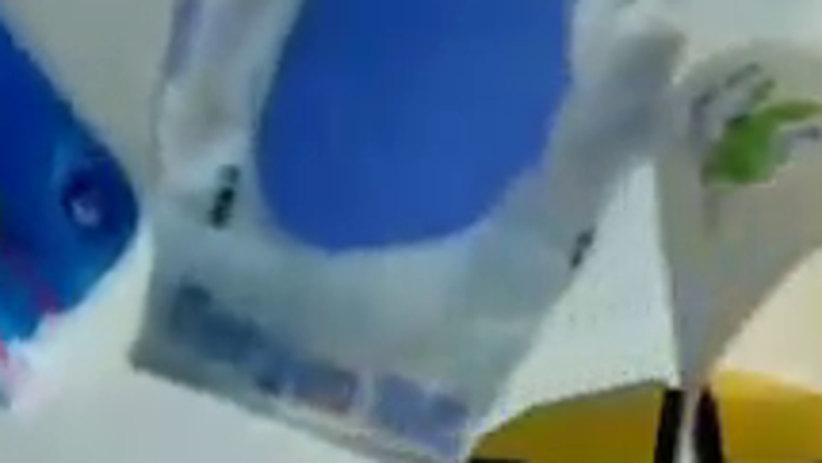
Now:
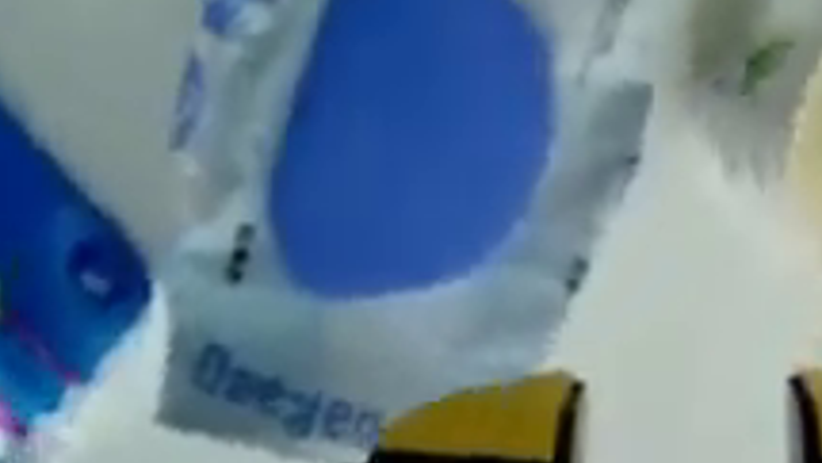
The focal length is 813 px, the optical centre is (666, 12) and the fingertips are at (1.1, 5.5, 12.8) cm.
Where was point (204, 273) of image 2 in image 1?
[188, 212]
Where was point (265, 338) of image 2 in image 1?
[246, 285]
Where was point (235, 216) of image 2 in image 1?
[222, 155]
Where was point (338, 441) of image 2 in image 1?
[316, 407]
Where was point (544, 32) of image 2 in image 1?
out of view
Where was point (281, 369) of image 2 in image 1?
[258, 319]
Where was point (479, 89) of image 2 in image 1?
[490, 30]
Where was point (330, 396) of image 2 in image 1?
[308, 354]
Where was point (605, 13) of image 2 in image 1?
out of view
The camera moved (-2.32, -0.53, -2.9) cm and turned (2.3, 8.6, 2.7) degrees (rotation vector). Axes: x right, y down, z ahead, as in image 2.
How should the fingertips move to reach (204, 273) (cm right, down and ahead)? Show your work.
In image 1: (188, 212)
Lens distortion: noticeable, but triangulation still works here
Corrected for the turn = (188, 212) rotated by (-2.3, -8.6, -2.7) degrees = (12, 299)
Disparity in x = 12 − 204 = -192 px
Pixels from centre = 12 − 666 = -654 px
Depth = (focal length × move right − pixels from centre × move ahead) / disparity = (813 × (-2.32) − (-654) × (-2.9)) / (-192) = (-1886.16 − 1896.6) / (-192) = -3782.76 / (-192) = 19.7 cm
Right of the camera ≈ -13.3 cm
Down from the camera ≈ 7.5 cm
From the fingertips = (right, down, depth) − fingertips = (-13.3, 7.5, 19.7) − (1.1, 5.5, 12.8) = (-14.4, 2.0, 6.9) cm
Between the fingers? no
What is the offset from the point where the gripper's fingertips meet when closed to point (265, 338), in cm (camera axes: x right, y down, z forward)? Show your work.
In image 1: (246, 285)
Lens distortion: noticeable, but triangulation still works here
Corrected for the turn = (246, 285) rotated by (-2.3, -8.6, -2.7) degrees = (85, 375)
Disparity in x = 85 − 265 = -180 px
Pixels from centre = 85 − 666 = -581 px
Depth = (focal length × move right − pixels from centre × move ahead) / disparity = (813 × (-2.32) − (-581) × (-2.9)) / (-180) = (-1886.16 − 1684.9) / (-180) = -3571.06 / (-180) = 19.8 cm
Right of the camera ≈ -11.4 cm
Down from the camera ≈ 9.3 cm
From the fingertips = (right, down, depth) − fingertips = (-11.4, 9.3, 19.8) − (1.1, 5.5, 12.8) = (-12.5, 3.8, 7.0) cm
Between the fingers? no
